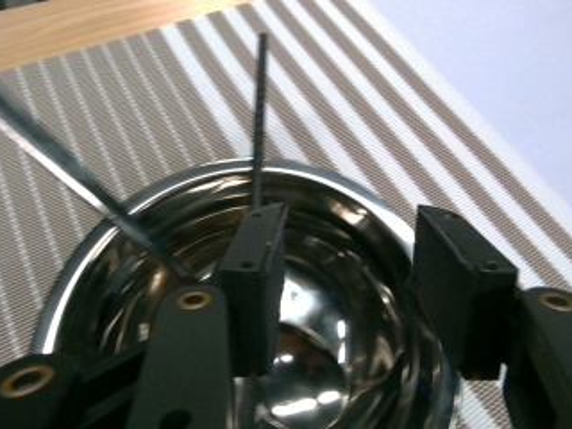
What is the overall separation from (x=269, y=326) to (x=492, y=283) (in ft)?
0.142

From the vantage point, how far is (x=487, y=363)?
0.240 feet

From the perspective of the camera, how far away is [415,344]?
0.452ft

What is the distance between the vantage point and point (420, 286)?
0.096 m

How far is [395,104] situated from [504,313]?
0.652 ft

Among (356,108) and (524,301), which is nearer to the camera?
(524,301)

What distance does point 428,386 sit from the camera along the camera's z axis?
0.407 feet

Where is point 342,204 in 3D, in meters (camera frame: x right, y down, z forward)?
(0.023, -0.004, 0.157)

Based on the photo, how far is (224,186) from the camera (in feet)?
0.522

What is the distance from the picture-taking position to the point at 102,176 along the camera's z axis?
217 mm

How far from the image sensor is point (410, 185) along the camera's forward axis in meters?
0.216

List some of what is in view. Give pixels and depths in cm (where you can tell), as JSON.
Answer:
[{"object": "silver rod", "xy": [36, 138], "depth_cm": 13.4}, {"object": "shiny metal bowl", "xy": [206, 222], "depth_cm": 16.6}, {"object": "black stick", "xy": [260, 108]}]

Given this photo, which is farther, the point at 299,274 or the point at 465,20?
the point at 465,20

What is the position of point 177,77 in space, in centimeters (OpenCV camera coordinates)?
(-6.8, -8.7, 25.2)

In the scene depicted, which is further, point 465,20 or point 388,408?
point 465,20

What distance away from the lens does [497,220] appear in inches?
8.11

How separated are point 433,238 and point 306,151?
0.146 m

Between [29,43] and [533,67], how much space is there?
13.80 inches
